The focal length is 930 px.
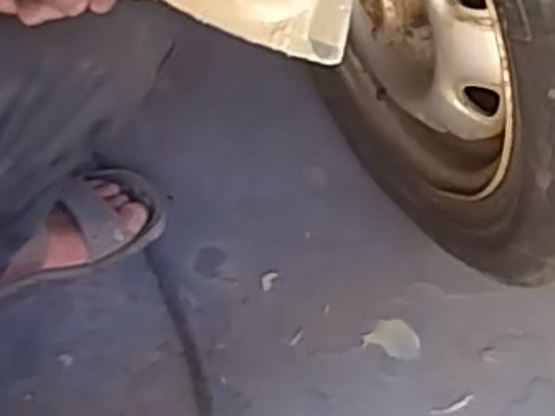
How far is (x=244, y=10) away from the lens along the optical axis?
427mm

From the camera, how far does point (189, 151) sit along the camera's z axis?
946mm

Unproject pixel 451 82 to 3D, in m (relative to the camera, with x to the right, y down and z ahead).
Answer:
(0.128, -0.093, 0.672)

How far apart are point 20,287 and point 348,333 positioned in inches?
11.70

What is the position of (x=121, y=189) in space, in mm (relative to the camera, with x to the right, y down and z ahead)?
(-143, -18, 906)

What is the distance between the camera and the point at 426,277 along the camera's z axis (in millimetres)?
866

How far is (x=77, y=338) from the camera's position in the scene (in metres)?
0.860

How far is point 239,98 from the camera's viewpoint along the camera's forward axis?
95.8cm

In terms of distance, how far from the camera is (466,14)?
0.622 metres

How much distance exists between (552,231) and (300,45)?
268mm

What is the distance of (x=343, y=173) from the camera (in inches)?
36.18

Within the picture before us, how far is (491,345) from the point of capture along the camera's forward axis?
0.827 meters

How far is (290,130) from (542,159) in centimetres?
40.3

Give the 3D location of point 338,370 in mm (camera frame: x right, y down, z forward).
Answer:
(56, 145, 831)

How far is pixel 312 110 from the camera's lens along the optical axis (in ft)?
3.096
